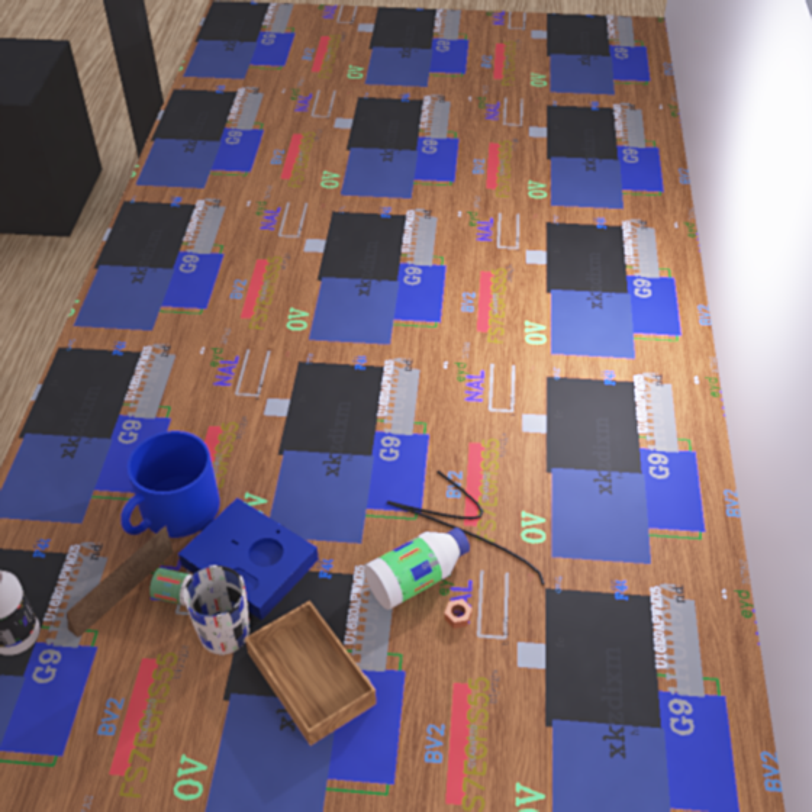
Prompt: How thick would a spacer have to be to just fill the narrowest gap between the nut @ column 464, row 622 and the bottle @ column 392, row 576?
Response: About 2.6 centimeters.

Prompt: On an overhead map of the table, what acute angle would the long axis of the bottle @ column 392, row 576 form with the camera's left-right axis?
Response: About 33°.

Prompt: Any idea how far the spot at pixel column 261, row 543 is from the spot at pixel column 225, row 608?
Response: About 8.6 centimeters.

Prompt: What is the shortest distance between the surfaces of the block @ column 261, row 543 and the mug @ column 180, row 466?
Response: About 1.5 centimeters.

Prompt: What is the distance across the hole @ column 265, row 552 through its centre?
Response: About 3.9 centimeters.

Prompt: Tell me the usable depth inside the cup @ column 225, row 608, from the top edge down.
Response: About 7.7 centimeters.

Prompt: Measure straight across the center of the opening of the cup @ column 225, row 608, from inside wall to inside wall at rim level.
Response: About 5.8 centimeters.

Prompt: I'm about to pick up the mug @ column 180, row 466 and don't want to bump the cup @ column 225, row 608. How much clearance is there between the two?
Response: About 10.8 centimeters.

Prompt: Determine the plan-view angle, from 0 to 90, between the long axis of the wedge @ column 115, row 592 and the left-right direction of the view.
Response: About 52°.

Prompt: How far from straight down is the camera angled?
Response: About 43°.

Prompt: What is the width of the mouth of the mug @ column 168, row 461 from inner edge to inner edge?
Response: About 8.6 centimeters.

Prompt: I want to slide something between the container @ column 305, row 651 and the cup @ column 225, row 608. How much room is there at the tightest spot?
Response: About 0.8 centimeters.

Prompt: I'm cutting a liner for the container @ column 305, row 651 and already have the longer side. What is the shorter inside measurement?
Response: About 7.3 centimeters.

